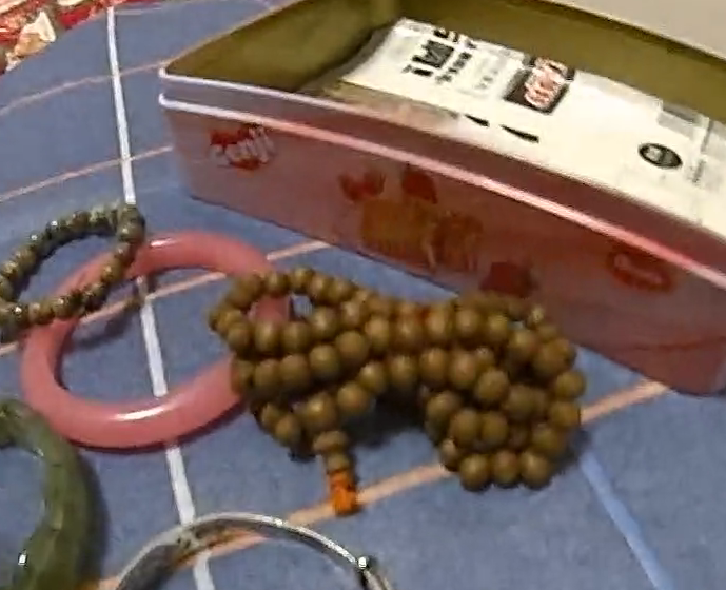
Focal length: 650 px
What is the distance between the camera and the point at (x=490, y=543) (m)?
0.126 m
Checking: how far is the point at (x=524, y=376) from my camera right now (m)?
0.139 m
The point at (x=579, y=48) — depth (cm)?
26.3 cm
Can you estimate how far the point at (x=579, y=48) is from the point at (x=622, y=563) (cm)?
22.4 cm
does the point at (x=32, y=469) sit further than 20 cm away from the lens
No
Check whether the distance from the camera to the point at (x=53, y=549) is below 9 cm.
No
